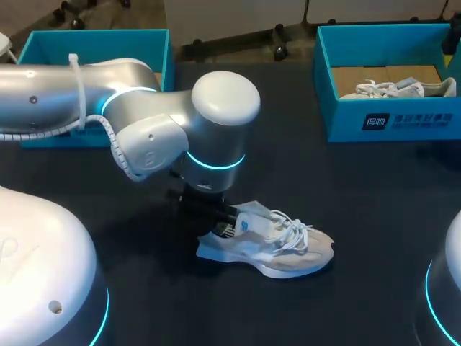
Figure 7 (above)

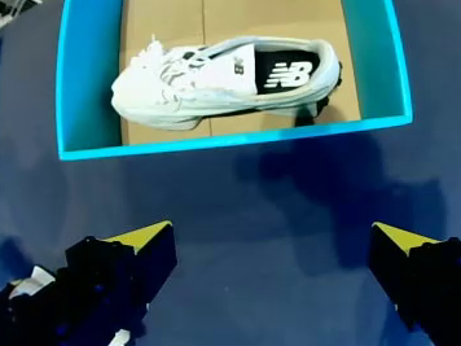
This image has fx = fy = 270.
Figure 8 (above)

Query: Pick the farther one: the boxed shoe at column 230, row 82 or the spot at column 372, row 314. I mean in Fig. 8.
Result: the spot at column 372, row 314
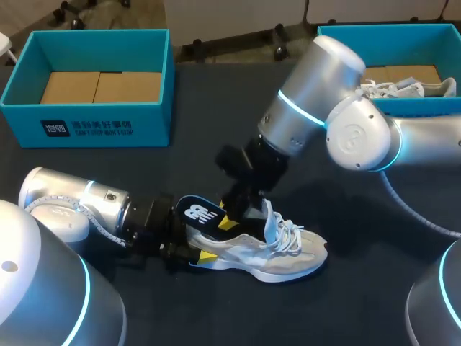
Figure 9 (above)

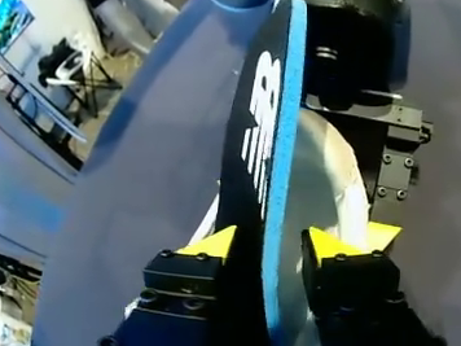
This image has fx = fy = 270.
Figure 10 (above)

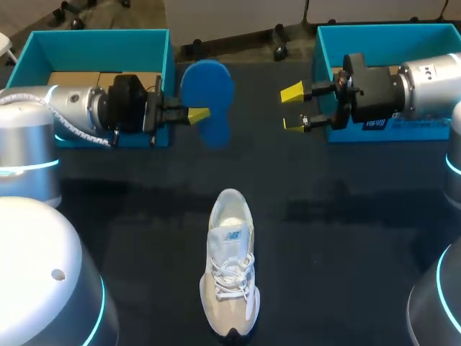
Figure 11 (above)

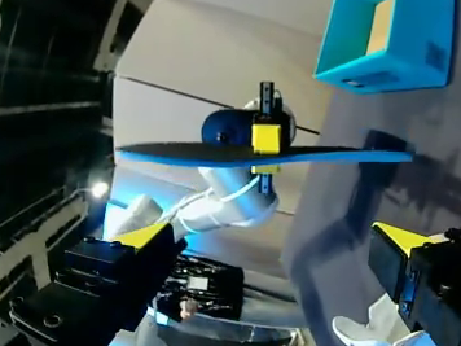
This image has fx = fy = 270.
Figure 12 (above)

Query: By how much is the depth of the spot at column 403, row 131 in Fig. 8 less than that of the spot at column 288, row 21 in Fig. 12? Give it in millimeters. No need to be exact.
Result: 1364 millimeters
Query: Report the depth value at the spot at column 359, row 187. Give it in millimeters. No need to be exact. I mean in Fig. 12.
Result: 587 millimeters
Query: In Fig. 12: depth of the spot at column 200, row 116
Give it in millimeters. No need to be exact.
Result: 1699 millimeters
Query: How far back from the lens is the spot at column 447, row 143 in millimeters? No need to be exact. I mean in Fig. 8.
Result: 325 millimeters
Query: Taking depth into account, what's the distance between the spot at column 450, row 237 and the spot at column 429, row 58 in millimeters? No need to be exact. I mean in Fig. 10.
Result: 192 millimeters
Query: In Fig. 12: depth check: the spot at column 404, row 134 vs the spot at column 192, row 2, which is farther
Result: the spot at column 192, row 2
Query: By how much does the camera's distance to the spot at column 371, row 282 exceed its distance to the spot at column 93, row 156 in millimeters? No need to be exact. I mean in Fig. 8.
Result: 112 millimeters
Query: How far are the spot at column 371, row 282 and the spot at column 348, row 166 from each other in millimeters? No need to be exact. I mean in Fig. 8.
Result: 198 millimeters
